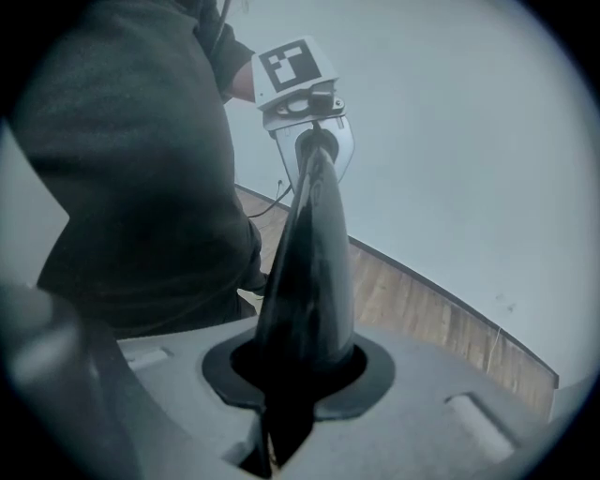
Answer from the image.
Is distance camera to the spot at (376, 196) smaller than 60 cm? No.
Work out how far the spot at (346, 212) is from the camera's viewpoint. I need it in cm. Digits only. 111.1
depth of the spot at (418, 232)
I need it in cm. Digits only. 81.1
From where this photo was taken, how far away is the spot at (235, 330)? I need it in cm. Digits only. 6.6
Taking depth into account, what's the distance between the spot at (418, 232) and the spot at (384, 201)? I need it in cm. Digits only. 32.8
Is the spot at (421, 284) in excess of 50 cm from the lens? Yes.
